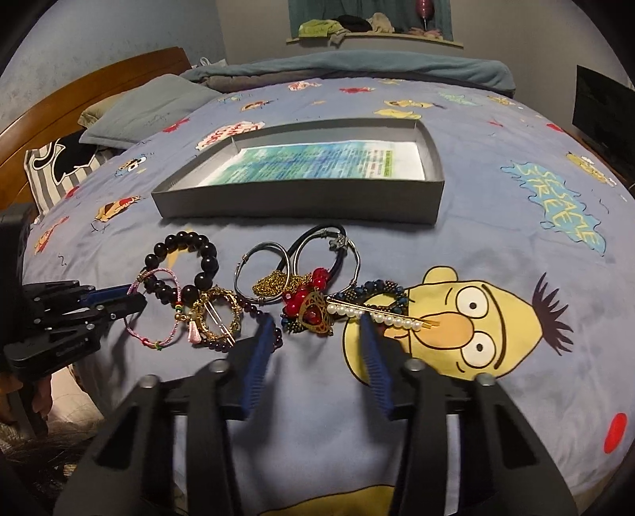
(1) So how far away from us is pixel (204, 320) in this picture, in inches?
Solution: roughly 6.3 inches
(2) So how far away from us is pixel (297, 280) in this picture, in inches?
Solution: roughly 6.3 inches
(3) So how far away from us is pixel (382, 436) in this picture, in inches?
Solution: roughly 3.9 inches
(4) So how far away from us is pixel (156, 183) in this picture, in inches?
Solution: roughly 14.3 inches
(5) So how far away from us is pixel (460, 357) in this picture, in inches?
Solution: roughly 4.4 inches
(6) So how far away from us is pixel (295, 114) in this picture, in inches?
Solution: roughly 19.4 inches
